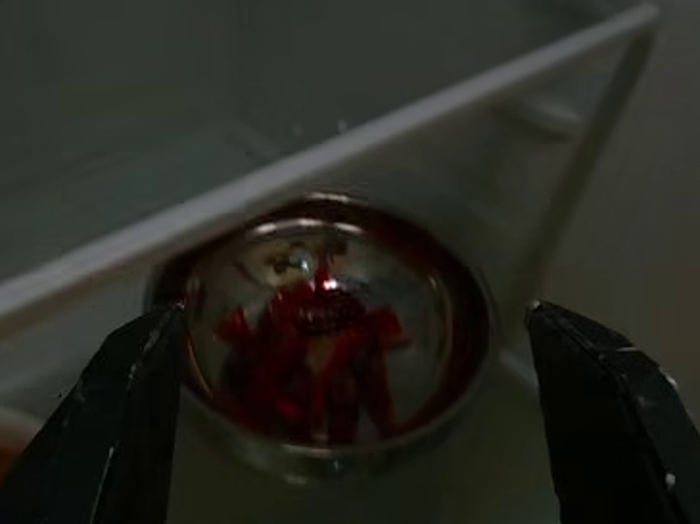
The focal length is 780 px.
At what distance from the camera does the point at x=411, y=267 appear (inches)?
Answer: 17.7 in.
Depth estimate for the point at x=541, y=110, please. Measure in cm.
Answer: 39.0 cm.
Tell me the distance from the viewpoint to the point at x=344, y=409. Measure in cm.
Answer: 40.2 cm.
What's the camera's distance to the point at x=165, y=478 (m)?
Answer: 0.094 m.
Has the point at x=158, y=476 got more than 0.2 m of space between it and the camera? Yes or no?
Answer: No.
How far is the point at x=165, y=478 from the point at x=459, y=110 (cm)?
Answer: 19.6 cm.
